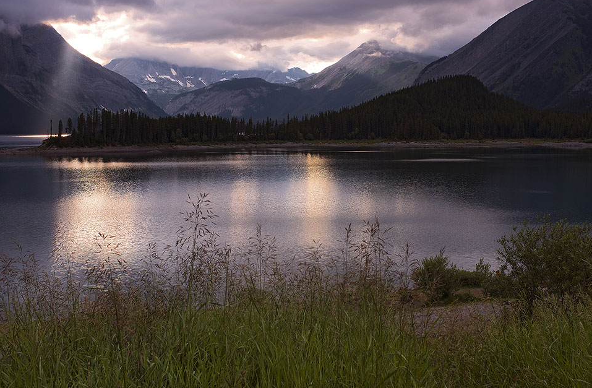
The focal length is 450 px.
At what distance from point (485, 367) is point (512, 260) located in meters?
12.3

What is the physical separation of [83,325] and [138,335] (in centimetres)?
125

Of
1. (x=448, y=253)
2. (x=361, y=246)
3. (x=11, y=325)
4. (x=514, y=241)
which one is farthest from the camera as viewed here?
(x=448, y=253)

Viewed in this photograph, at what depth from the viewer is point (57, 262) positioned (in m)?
35.6

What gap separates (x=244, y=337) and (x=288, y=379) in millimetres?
1234

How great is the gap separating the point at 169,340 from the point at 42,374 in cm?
159

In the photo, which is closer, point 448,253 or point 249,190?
point 448,253

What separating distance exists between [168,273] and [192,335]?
25.2 metres

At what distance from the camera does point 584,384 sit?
582 cm

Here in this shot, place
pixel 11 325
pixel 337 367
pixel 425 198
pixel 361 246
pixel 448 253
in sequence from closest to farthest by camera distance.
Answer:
pixel 337 367 → pixel 11 325 → pixel 361 246 → pixel 448 253 → pixel 425 198

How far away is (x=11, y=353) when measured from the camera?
273 inches

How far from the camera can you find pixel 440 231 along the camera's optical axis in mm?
44519

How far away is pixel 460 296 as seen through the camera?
23843 mm

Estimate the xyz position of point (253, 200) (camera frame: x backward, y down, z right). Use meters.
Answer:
(-65.86, 0.95, -6.12)

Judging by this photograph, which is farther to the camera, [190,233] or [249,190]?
[249,190]

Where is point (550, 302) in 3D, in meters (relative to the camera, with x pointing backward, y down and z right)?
(-14.04, 3.46, 8.12)

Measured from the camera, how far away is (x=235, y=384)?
5.60 metres

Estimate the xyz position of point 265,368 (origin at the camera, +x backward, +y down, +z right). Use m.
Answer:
(-6.31, 2.38, -0.40)

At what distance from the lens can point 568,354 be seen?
6.88m

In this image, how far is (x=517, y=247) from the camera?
17.9 meters

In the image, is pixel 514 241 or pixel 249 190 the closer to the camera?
pixel 514 241

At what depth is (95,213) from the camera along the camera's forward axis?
57976 millimetres

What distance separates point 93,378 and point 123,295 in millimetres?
2620
